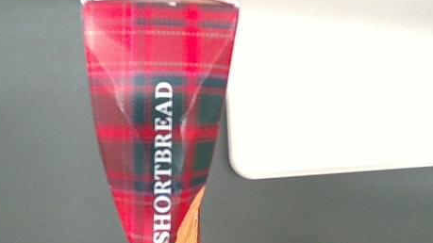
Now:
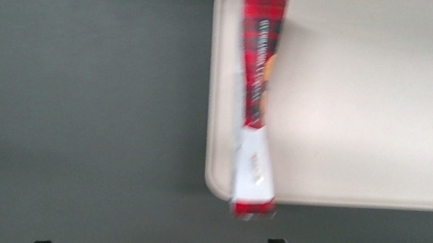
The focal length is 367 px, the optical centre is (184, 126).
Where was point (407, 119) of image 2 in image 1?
[400, 88]
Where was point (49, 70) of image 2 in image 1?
[82, 83]
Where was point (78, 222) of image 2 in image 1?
hidden
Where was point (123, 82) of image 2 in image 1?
hidden
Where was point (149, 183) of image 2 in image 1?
hidden
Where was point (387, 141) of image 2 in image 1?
[386, 110]
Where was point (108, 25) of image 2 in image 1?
hidden
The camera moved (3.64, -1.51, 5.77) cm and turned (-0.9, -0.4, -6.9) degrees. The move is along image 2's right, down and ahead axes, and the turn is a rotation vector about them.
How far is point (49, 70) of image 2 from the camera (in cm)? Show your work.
In image 1: (82, 83)
Lens distortion: small
Without the rotation = (82, 83) rotated by (0.9, 0.4, 6.9) degrees = (91, 65)
Shift in x = 91 − 49 = 42 px
Pixels from centre = 91 − 184 = -93 px
Depth = (focal length × move right − pixels from centre × move ahead) / shift = (367 × 3.64 − (-93) × 5.77) / 42 = (1335.88 − (-536.61)) / 42 = 1872.49 / 42 = 44.6 cm
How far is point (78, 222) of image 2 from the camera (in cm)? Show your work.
In image 1: hidden, so can't triangulate
Estimated depth ≈ 47.8 cm
